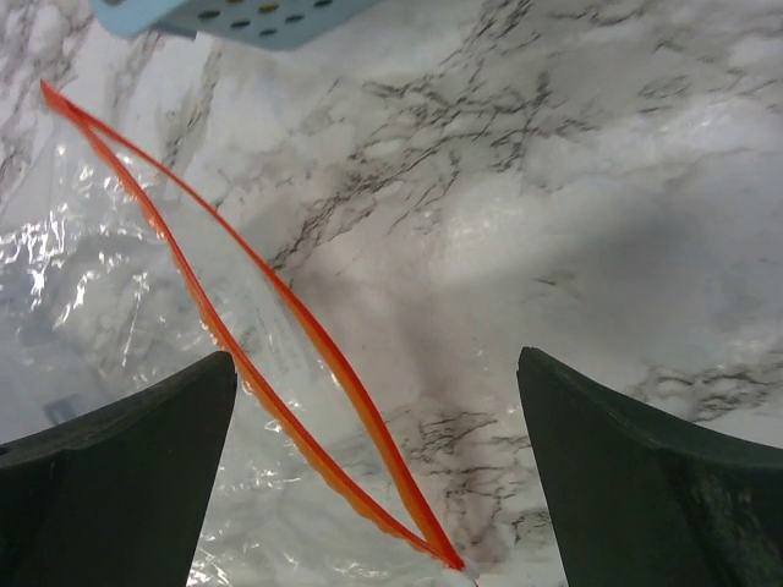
distance from fingertips to the zipper at (x=340, y=366) (millimeters) = 99
